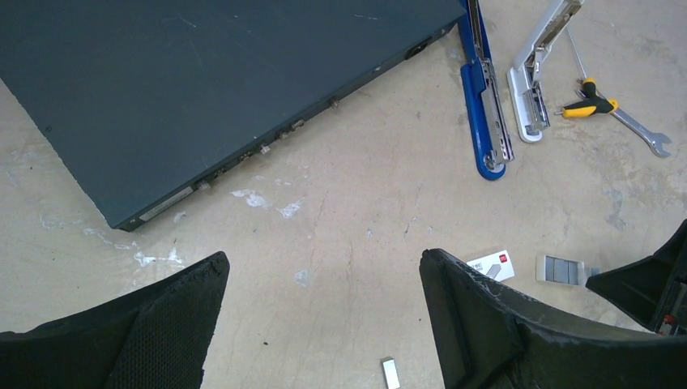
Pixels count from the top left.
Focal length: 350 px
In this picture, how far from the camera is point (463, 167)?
around 419 mm
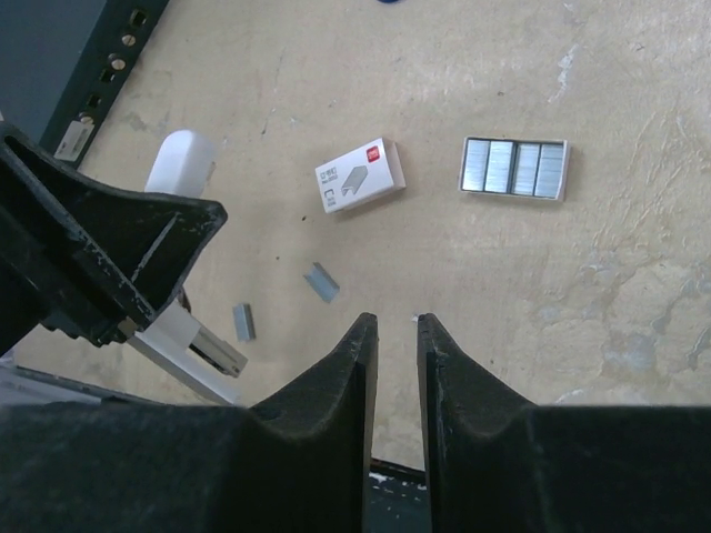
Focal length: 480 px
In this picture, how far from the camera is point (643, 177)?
around 219 mm
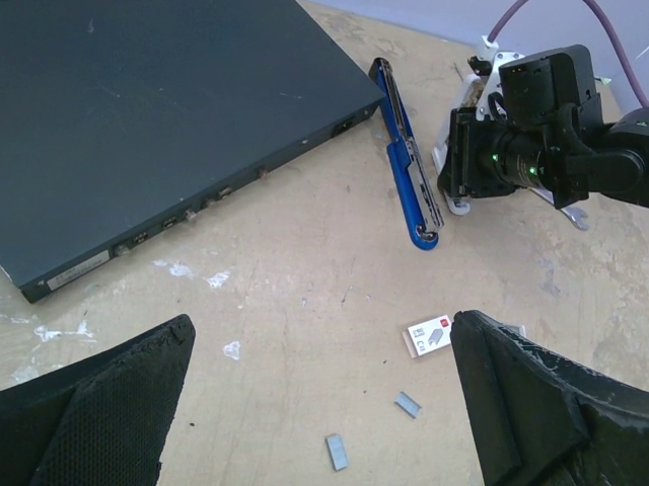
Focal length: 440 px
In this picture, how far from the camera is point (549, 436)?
around 86 mm
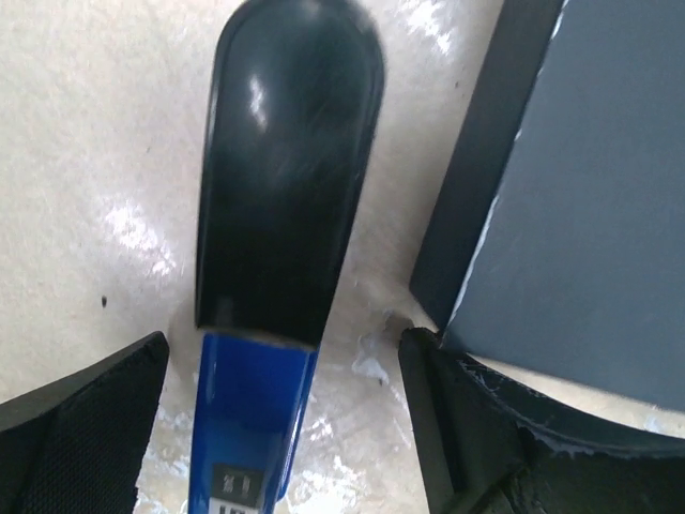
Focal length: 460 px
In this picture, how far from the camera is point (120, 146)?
around 136 mm
